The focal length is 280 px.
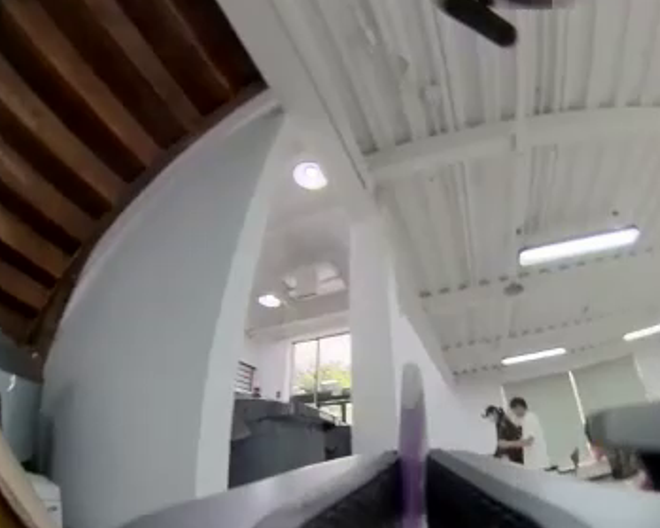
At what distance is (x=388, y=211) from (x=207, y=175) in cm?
125.8

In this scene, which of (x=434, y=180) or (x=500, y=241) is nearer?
(x=434, y=180)

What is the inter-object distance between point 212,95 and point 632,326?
540.7cm

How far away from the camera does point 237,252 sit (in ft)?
2.913

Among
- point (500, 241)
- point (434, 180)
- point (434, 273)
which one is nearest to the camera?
point (434, 180)

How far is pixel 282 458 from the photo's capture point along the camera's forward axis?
32.11 inches

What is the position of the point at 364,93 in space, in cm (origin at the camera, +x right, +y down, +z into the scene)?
(15.9, -99.6, 158.4)

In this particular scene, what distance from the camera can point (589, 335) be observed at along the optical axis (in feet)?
9.609

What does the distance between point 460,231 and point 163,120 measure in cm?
226.1

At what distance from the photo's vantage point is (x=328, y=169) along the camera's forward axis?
67.72 inches

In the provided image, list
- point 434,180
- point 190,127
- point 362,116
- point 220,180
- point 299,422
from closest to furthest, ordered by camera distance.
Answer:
point 299,422 → point 220,180 → point 190,127 → point 362,116 → point 434,180

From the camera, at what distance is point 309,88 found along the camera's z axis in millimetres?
1358

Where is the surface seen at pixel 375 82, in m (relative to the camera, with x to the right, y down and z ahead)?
(0.214, -1.043, 1.527)

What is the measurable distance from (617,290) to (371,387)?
3713mm

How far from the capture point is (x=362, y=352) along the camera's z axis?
1.412 metres

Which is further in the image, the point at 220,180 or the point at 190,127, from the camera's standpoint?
the point at 190,127

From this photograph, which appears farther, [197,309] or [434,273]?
[434,273]

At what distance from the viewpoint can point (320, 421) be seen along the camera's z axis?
3.280 ft

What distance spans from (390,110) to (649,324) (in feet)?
15.441

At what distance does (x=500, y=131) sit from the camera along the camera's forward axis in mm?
1498

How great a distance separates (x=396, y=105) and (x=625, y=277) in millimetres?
3378

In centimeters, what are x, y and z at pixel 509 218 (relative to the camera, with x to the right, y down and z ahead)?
(148.7, -43.7, 211.9)

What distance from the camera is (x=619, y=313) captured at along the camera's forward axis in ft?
9.356
